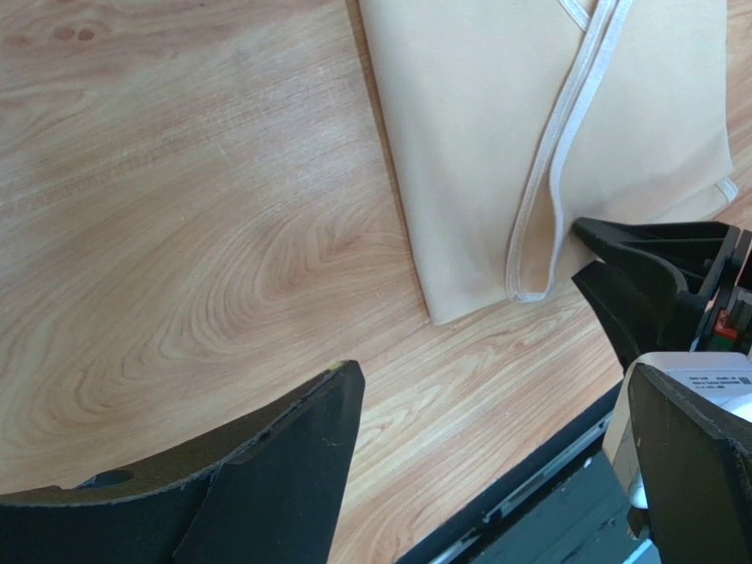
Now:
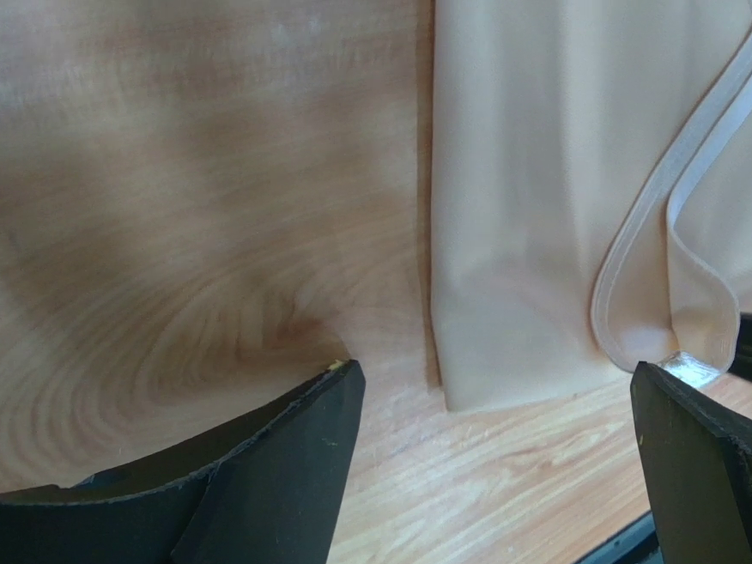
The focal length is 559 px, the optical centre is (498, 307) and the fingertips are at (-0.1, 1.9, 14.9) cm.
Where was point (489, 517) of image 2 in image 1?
[486, 385]
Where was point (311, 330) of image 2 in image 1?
[345, 249]
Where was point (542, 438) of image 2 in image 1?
[511, 323]
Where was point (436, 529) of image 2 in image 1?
[449, 393]
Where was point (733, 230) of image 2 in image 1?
[612, 167]
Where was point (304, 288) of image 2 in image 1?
[338, 222]
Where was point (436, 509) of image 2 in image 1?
[446, 377]
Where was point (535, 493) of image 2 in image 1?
[516, 367]
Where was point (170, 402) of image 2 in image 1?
[274, 298]
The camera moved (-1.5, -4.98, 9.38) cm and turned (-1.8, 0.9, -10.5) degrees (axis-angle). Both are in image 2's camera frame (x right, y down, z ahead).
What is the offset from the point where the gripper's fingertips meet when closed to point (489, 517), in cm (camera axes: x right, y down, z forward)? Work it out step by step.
Match in image 1: (486, 385)
Lens distortion: small
With the camera's turn undone = (486, 385) rotated by (1.8, -0.9, 10.5) degrees = (465, 363)
Shift in y = 363 - 517 = -154 px
Pixels from centre = 363 - 307 = 56 px
Depth = (focal length * move down - pixels from centre * move ahead) / shift = (559 * (-4.98) - 56 * 9.38) / (-154) = (-2783.82 - 525.28) / (-154) = -3309.1 / (-154) = 21.5 cm
Right of the camera = (x - centre x) * depth / focal length = (489 - 498) * 21.5 / 559 = -0.3 cm
Down from the camera = (y - centre y) * depth / focal length = (517 - 307) * 21.5 / 559 = 8.1 cm
From the fingertips = (right, down, depth) - fingertips = (-0.3, 8.1, 21.5) - (-0.1, 1.9, 14.9) = (-0.2, 6.2, 6.6) cm
Between the fingers? no
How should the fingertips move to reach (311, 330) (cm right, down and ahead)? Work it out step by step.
Match in image 1: (345, 249)
Lens distortion: small
With the camera's turn undone = (345, 249) rotated by (1.8, -0.9, 10.5) degrees = (350, 203)
Shift in y = 203 - 330 = -127 px
Pixels from centre = 203 - 307 = -104 px
Depth = (focal length * move down - pixels from centre * move ahead) / shift = (559 * (-4.98) - (-104) * 9.38) / (-127) = (-2783.82 - (-975.52)) / (-127) = -1808.3 / (-127) = 14.2 cm
Right of the camera = (x - centre x) * depth / focal length = (311 - 498) * 14.2 / 559 = -4.8 cm
Down from the camera = (y - centre y) * depth / focal length = (330 - 307) * 14.2 / 559 = 0.6 cm
From the fingertips = (right, down, depth) - fingertips = (-4.8, 0.6, 14.2) - (-0.1, 1.9, 14.9) = (-4.7, -1.3, -0.7) cm
Between the fingers? maybe
